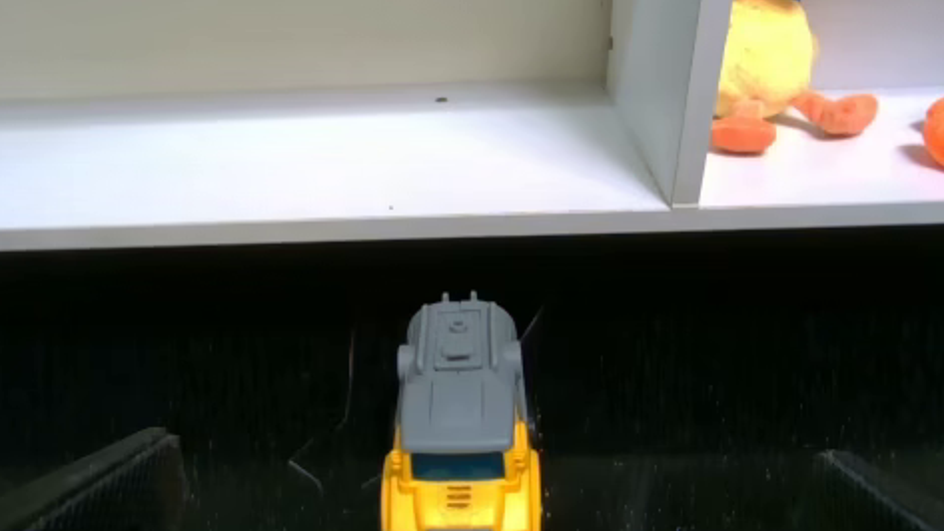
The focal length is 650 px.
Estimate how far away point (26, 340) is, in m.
0.391
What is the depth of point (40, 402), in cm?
34.3
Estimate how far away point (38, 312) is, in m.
0.415
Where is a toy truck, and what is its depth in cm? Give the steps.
Location: (462, 502)
Edges: (394, 441), (531, 441)
Size in the image = 531 - 394 = 137 px
Real size ≈ 4.9 cm
Distance from the camera = focal length · real size / size in the image = 650 · 4.9 / 137 = 23.2 cm
